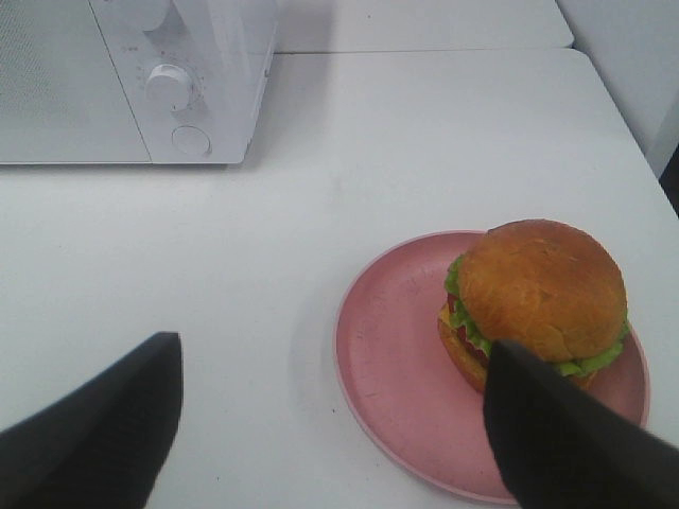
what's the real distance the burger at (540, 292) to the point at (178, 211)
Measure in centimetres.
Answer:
Best guess: 35.6 centimetres.
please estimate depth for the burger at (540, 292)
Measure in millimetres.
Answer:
Close to 303 millimetres.
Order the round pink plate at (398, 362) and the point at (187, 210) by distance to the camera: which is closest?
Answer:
The round pink plate at (398, 362) is closest.
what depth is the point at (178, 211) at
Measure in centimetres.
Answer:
It's roughly 52.4 centimetres from the lens.
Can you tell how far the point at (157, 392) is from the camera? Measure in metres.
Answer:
Close to 0.097 metres.
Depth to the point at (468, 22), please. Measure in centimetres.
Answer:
I'd say 71.1 centimetres.
